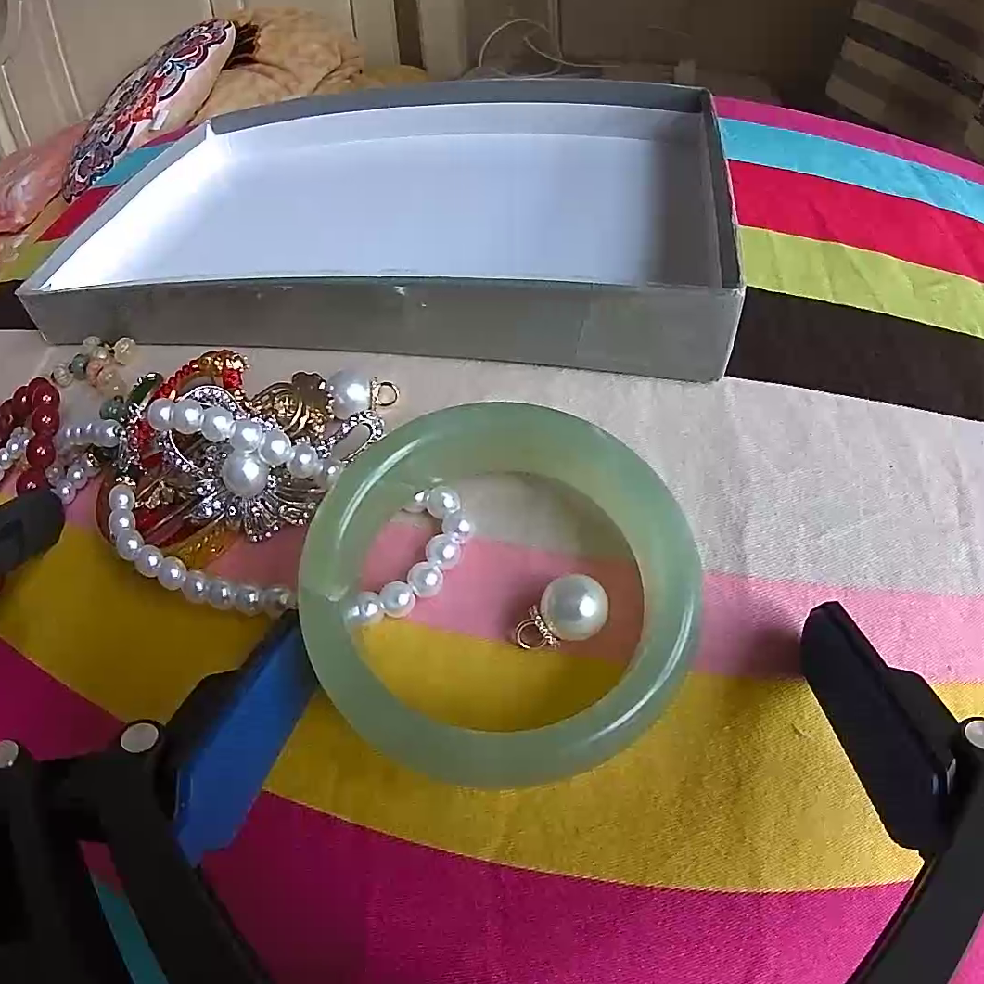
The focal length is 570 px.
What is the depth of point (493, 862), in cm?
8.8
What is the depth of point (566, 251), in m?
0.191
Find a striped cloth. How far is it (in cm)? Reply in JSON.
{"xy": [964, 428], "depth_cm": 14.7}
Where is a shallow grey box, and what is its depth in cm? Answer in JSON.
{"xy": [504, 218], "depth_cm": 20.5}
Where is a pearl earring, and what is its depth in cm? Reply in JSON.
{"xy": [571, 607], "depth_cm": 10.8}
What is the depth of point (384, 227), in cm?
20.5
